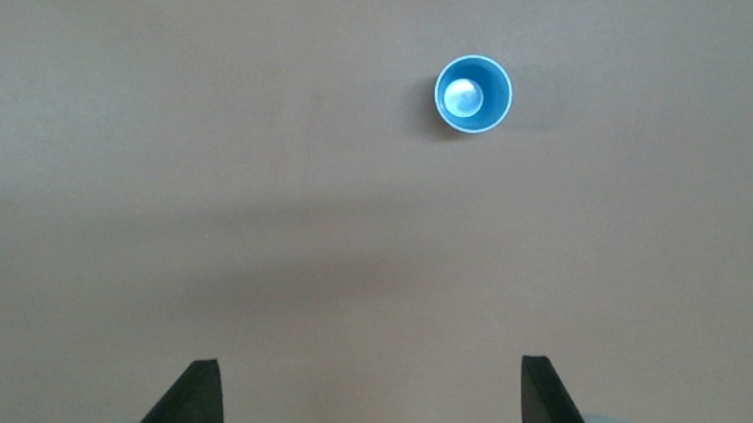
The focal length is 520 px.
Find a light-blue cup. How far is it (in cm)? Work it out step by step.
Location: (473, 87)
Opposite edges: (435, 94), (512, 94)
Span in the image = 512 - 435 = 77 px
Real span ~ 8.8 cm
Distance from the camera = focal length * real span / span in the image = 520 * 8.8 / 77 = 59.4 cm
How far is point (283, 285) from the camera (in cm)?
67.1
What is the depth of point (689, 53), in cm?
62.5
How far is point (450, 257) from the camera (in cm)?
66.1
